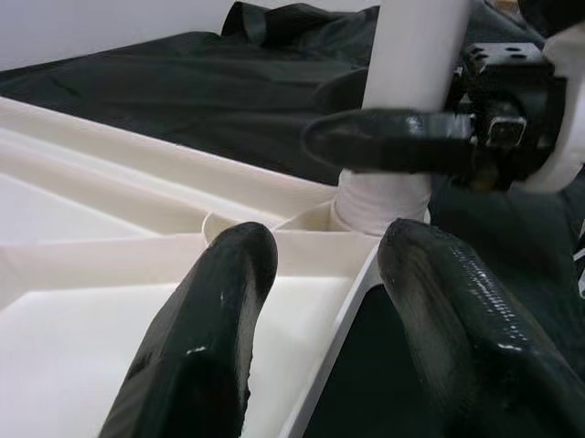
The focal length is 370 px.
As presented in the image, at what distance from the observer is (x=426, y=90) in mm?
144

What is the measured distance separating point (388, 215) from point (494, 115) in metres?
0.061

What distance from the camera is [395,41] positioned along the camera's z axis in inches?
5.48

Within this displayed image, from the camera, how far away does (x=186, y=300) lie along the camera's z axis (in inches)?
2.52

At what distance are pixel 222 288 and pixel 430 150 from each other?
0.102 meters

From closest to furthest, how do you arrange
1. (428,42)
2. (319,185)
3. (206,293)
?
(206,293) < (428,42) < (319,185)

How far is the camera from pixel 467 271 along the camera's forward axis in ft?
0.219

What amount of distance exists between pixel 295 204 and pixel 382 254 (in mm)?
118

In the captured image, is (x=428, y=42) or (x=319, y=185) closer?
(x=428, y=42)

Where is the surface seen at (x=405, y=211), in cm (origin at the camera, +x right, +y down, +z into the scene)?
(5.1, -0.3, 17.7)

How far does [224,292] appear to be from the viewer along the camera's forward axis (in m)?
0.065

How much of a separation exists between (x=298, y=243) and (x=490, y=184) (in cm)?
9.2

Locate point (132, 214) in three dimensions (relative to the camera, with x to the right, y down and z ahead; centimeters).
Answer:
(-11.1, -0.2, 25.2)

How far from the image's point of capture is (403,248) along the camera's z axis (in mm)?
85

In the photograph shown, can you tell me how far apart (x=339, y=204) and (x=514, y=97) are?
0.286ft

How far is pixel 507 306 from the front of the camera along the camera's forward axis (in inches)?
2.40

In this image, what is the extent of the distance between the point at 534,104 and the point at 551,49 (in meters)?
0.021

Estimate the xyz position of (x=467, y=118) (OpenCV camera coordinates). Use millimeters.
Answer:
(65, -38, 142)

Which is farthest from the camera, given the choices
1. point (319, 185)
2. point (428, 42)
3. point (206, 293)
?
point (319, 185)

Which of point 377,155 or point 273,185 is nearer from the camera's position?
point 377,155

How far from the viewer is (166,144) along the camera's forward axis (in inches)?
9.47

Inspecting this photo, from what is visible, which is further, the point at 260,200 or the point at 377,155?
the point at 260,200

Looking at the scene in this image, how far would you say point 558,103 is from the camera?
0.454 feet
